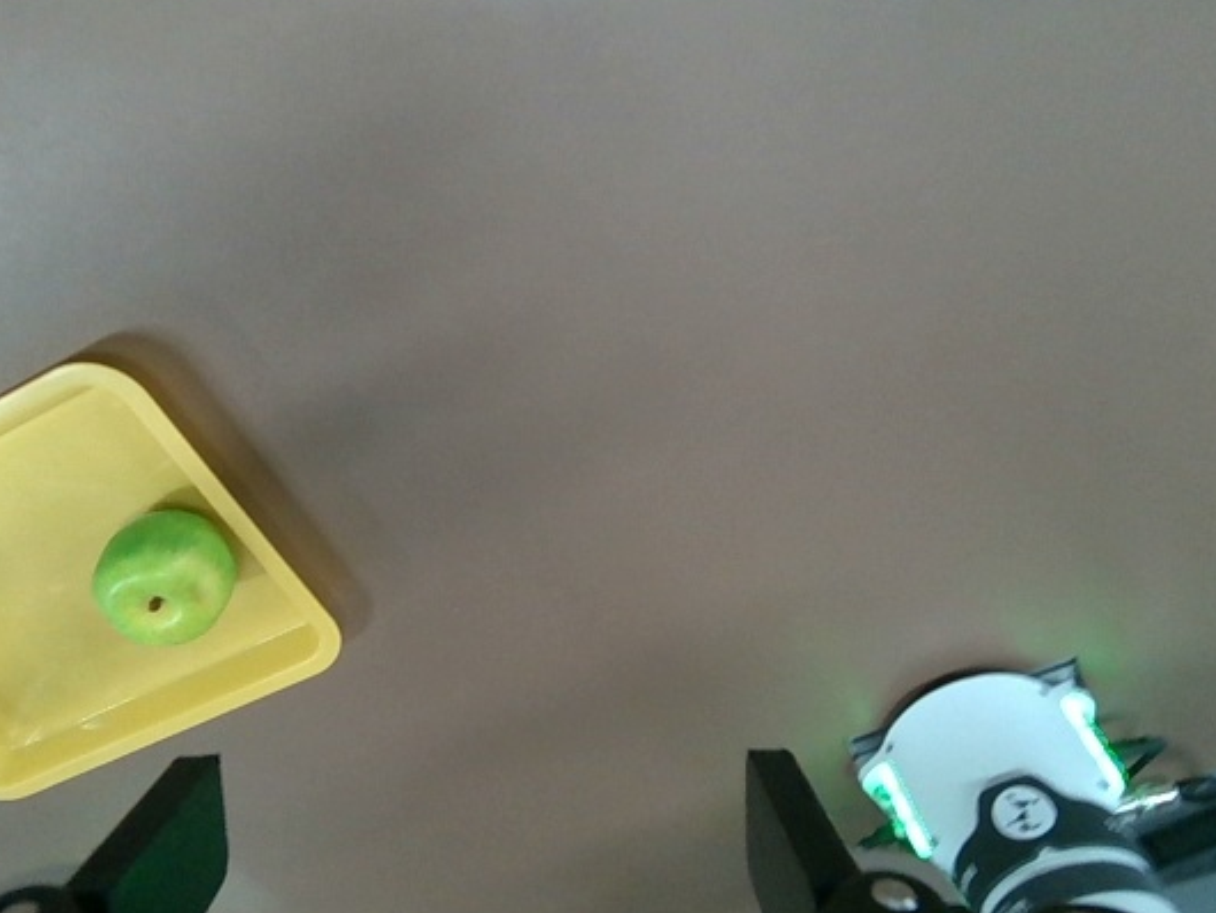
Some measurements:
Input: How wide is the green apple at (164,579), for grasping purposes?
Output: 82 mm
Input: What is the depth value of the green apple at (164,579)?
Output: 518 mm
